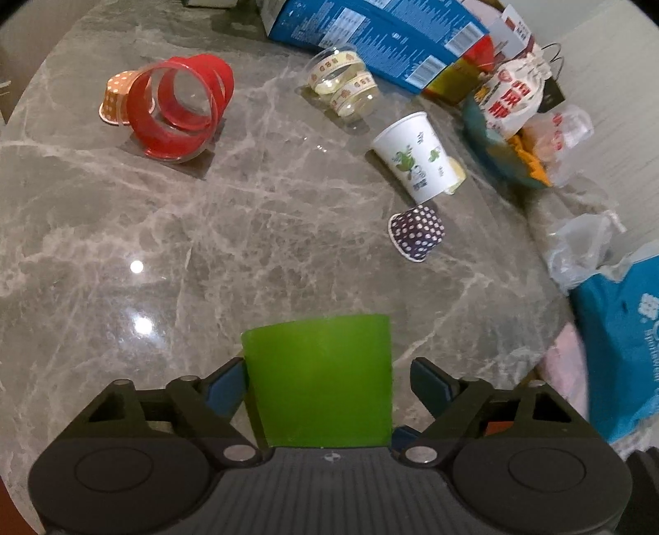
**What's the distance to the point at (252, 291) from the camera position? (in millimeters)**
179 mm

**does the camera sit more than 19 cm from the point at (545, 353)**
Yes

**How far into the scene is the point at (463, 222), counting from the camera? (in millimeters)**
346 mm

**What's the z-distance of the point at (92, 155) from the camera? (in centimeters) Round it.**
15 cm

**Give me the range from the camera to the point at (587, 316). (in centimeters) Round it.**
46 cm

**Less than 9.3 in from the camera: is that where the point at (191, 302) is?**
Yes

